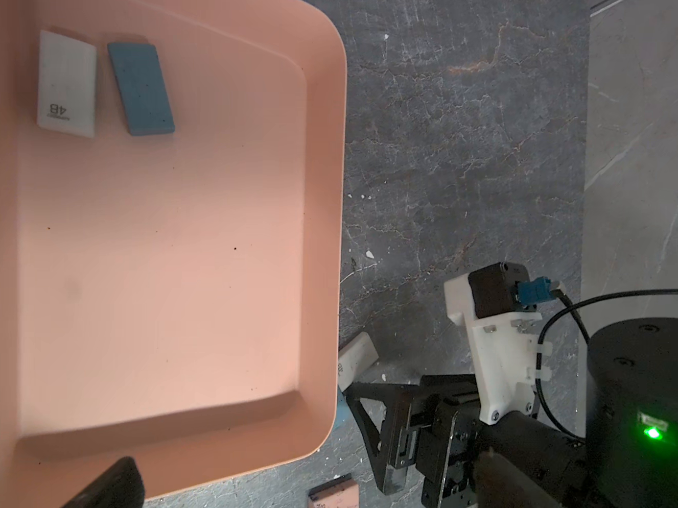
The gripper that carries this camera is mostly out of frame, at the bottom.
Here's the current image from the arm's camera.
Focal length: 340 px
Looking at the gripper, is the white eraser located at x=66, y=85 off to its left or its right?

Left.

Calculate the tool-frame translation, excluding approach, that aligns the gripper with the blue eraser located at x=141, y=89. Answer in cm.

9.5cm to the left, then 9.4cm up.

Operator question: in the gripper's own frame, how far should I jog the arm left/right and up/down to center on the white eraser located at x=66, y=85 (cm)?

12.7cm to the left, then 9.5cm up.

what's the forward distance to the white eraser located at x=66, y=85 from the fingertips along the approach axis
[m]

About 0.142m.

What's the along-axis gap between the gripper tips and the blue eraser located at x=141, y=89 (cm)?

About 15.7cm.

